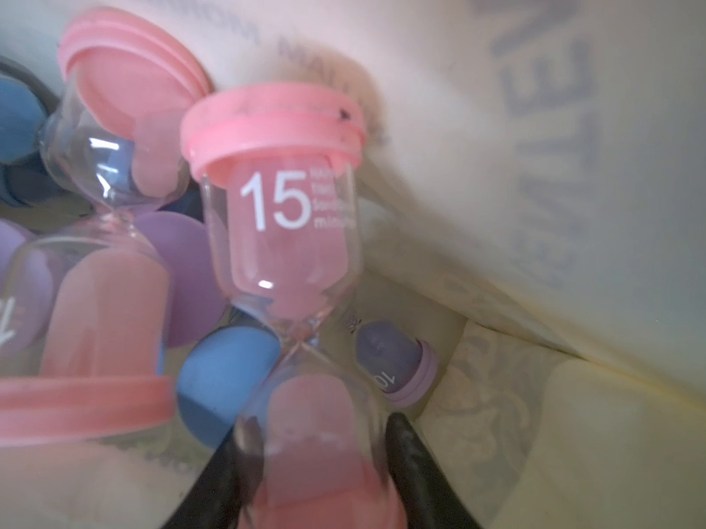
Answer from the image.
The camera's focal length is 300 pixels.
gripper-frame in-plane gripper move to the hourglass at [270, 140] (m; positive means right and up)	(-0.011, +0.082)
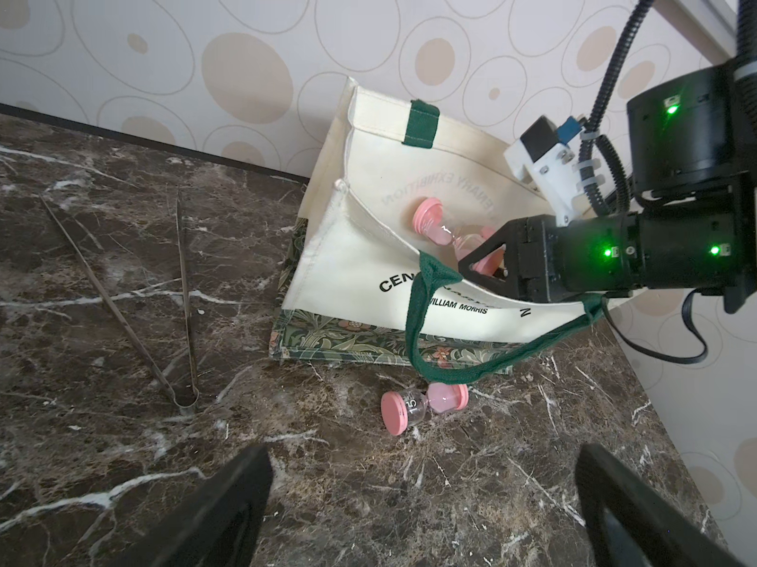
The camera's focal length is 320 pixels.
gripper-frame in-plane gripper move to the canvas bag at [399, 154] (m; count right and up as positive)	(-0.022, +0.051)
